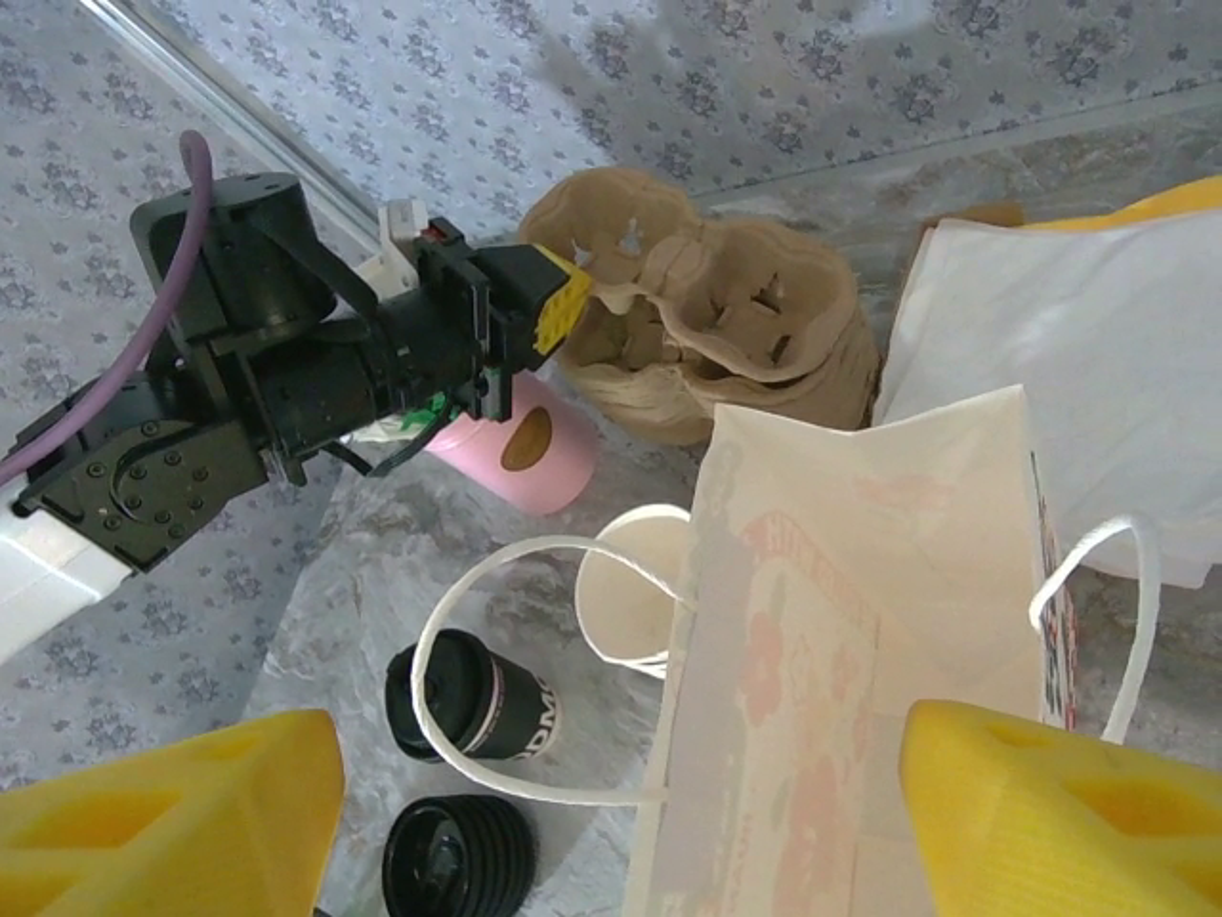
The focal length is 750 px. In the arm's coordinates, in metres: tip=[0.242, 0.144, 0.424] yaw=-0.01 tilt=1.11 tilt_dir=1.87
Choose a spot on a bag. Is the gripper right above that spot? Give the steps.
Bag: pixel (867, 568)
Where the gripper would land: (1034, 886)
Offset right in the image ≈ -0.032 m
Offset up in the image ≈ 0.153 m
Image right, in the arm's axes = (cos(yaw), sin(yaw)) = (cos(-0.01), sin(-0.01)) = (1.000, -0.010)
Image up, in the arm's axes = (-sin(yaw), cos(yaw)) = (0.010, 1.000)
Move = offset right × image right + offset up × image up = -0.032 × (1.000, -0.010) + 0.153 × (0.010, 1.000) = (-0.030, 0.153) m
Goal = tip + move = (0.242, 0.144) + (-0.030, 0.153) = (0.212, 0.297) m
Length of the move = √((-0.030)² + 0.153²) = 0.156 m
Lined up (within 0.02 m)? 0.156 ≥ 0.02, so no
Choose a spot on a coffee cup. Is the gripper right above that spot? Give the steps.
Coffee cup: pixel (489, 705)
Where the gripper would land: (1034, 886)
Offset right in the image ≈ -0.286 m
Offset up in the image ≈ 0.112 m
Image right, in the arm's axes = (cos(yaw), sin(yaw)) = (cos(-0.01), sin(-0.01)) = (1.000, -0.010)
Image up, in the arm's axes = (-sin(yaw), cos(yaw)) = (0.010, 1.000)
Move = offset right × image right + offset up × image up = -0.286 × (1.000, -0.010) + 0.112 × (0.010, 1.000) = (-0.285, 0.115) m
Goal = tip + move = (0.242, 0.144) + (-0.285, 0.115) = (-0.043, 0.259) m
Length of the move = √((-0.285)² + 0.115²) = 0.307 m
Lined up (within 0.02 m)? 0.307 ≥ 0.02, so no
